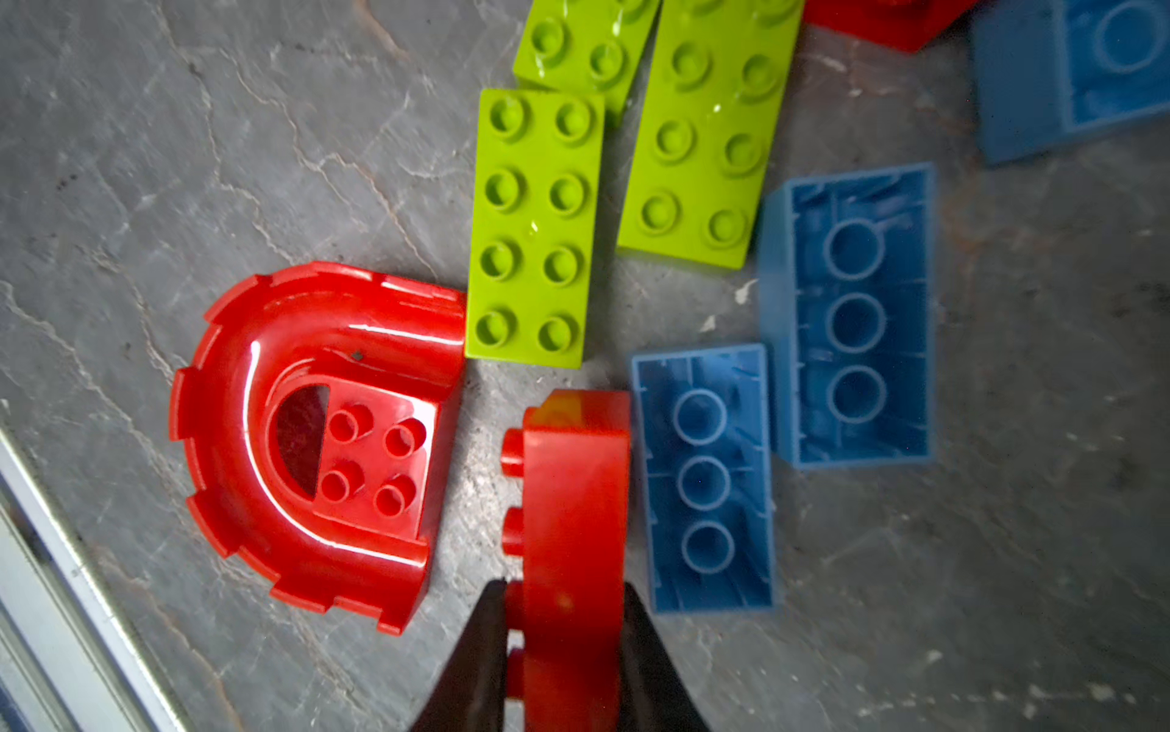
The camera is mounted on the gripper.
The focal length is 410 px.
Give me the depth of the blue brick at (701, 392). (in m) A rough figure will do. The depth is 0.10 metres.
To pick up the blue brick at (701, 392), how wide is it across? (in m) A rough figure will do. I'd estimate 0.03 metres.
Which is the far one, the green brick at (725, 44) or the red lego at (331, 524)? The red lego, it's more distant.
How far is it from the green brick at (725, 44) over to the red lego at (331, 524)? (in m) A rough figure will do. Approximately 0.16 metres.
